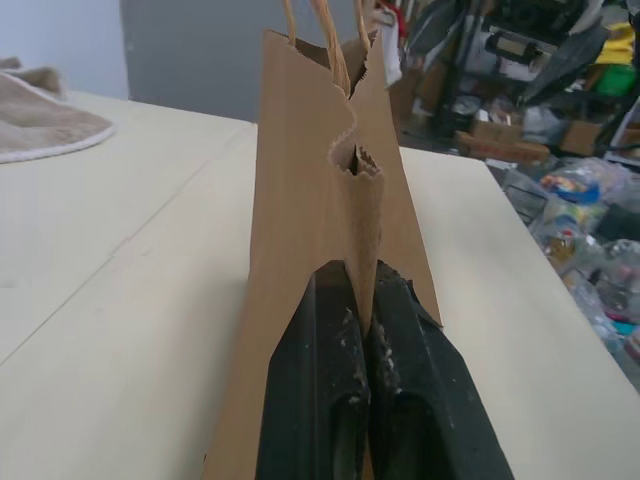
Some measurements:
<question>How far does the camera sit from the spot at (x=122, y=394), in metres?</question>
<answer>0.205</answer>
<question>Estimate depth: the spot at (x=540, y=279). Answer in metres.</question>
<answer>0.354</answer>
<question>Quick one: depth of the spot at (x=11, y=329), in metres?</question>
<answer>0.228</answer>
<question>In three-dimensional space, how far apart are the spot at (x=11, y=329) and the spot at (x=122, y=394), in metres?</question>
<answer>0.085</answer>
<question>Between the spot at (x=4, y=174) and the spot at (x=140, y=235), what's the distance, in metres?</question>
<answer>0.177</answer>
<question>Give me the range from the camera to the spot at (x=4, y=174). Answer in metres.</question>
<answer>0.379</answer>
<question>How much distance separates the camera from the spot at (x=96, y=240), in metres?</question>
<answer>0.312</answer>
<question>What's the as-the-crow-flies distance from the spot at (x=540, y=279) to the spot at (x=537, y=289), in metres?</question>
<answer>0.019</answer>
